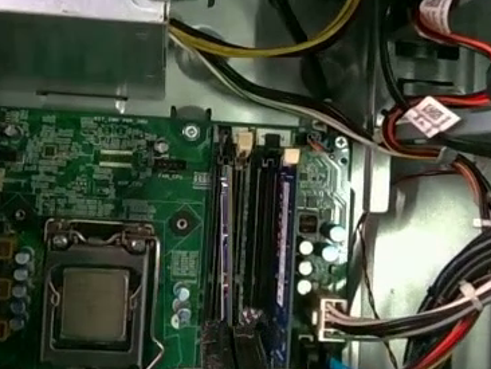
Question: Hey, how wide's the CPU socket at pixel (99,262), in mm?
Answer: around 50 millimetres

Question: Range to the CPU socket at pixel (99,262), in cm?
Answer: around 24.3 centimetres

